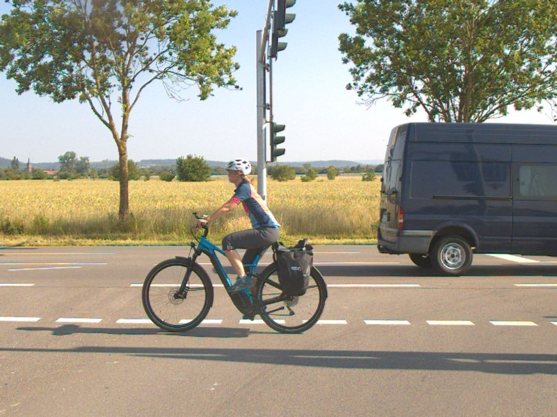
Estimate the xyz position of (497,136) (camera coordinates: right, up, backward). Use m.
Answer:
(3.83, 1.20, -14.53)

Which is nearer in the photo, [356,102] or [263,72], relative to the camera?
[263,72]

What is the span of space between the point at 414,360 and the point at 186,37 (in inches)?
932

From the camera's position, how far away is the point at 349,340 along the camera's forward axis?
26.5ft

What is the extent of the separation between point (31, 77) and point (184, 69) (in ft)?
23.4

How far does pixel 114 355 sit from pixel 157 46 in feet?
81.9

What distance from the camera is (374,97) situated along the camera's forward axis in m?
34.1

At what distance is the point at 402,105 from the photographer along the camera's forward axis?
3811cm

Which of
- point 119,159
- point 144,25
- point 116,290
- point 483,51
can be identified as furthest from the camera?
point 483,51

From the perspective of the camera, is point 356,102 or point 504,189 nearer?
point 504,189

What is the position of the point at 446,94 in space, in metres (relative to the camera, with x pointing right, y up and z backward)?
(7.10, 4.62, -34.93)

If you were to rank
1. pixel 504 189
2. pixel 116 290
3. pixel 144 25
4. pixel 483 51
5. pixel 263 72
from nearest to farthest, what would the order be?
pixel 116 290
pixel 504 189
pixel 263 72
pixel 144 25
pixel 483 51

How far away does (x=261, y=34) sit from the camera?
24890mm

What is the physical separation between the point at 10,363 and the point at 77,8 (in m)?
26.5

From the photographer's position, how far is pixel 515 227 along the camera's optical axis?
1437 cm

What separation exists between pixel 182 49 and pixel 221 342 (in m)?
25.1

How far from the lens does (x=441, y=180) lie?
47.0ft

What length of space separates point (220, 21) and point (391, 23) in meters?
6.79

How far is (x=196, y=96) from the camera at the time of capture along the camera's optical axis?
3518 centimetres

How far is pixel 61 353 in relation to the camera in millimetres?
7387

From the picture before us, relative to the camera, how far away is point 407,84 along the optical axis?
125ft

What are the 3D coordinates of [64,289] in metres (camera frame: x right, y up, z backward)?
(-3.14, -1.13, -12.01)
